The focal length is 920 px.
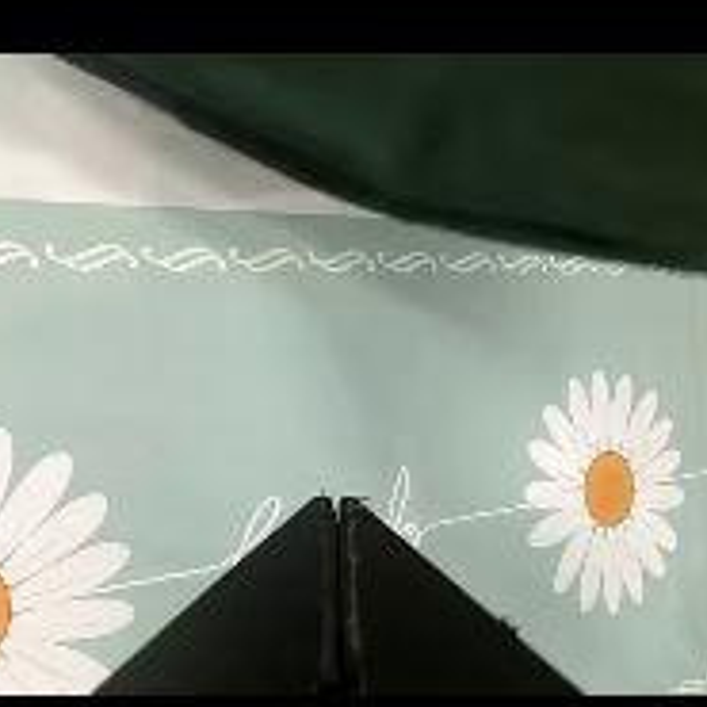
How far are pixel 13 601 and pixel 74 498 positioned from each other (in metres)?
0.04

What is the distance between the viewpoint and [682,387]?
1.659ft

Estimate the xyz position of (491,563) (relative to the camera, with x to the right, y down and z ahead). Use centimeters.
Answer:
(6.2, 9.6, 41.4)

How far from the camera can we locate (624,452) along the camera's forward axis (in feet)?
1.55

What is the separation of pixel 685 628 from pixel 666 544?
0.05 meters

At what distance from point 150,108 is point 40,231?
0.205ft

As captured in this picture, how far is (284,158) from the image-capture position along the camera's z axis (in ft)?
1.20

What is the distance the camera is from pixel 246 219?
355mm

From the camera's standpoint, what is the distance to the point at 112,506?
0.32 m

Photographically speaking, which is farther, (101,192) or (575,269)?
(575,269)

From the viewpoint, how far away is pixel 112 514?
1.032 ft

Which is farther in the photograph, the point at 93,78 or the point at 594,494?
the point at 594,494

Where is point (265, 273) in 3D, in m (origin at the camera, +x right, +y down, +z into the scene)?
(-0.034, -0.031, 0.358)

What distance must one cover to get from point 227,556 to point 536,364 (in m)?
0.18

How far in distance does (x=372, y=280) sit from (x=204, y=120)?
0.10 meters

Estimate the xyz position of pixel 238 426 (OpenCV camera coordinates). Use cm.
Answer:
(-4.3, 2.7, 34.6)

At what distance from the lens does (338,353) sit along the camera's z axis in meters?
0.38

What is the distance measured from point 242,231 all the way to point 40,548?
0.14m

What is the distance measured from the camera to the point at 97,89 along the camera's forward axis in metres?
0.32

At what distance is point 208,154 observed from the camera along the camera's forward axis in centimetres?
34.7
